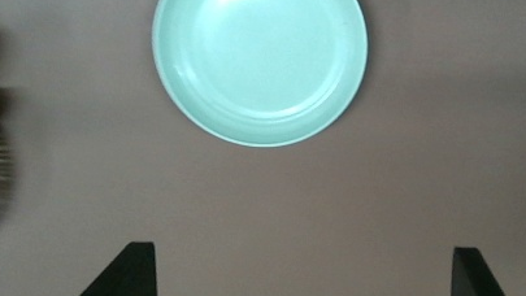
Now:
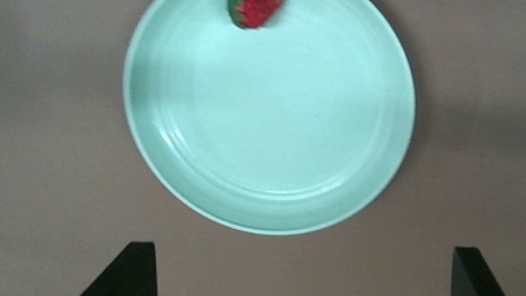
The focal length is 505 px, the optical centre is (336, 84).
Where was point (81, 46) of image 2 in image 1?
[115, 29]
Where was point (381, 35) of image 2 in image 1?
out of view
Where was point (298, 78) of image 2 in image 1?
[281, 26]
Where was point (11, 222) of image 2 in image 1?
[74, 182]
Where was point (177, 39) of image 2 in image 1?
[188, 11]
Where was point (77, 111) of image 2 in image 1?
[117, 81]
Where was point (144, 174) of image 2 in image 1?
[176, 123]
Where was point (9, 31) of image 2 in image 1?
[59, 27]
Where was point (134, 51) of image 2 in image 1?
[159, 22]
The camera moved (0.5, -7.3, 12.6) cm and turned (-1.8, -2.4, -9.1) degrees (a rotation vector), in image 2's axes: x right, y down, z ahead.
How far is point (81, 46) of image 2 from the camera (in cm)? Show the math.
In image 1: (115, 29)
Lens distortion: small
With the camera's turn undone = (115, 29) rotated by (1.8, 2.4, 9.1) degrees = (151, -18)
Disparity in x = 151 - 81 = 70 px
Pixels from centre = 151 - 336 = -185 px
Depth = (focal length * move right - pixels from centre * move ahead) / disparity = (505 * 0.5 - (-185) * 12.6) / 70 = (252.5 - (-2331)) / 70 = 2583.5 / 70 = 36.9 cm
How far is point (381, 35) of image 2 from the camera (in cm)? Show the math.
In image 1: out of view, so can't triangulate
Estimated depth ~ 33.0 cm
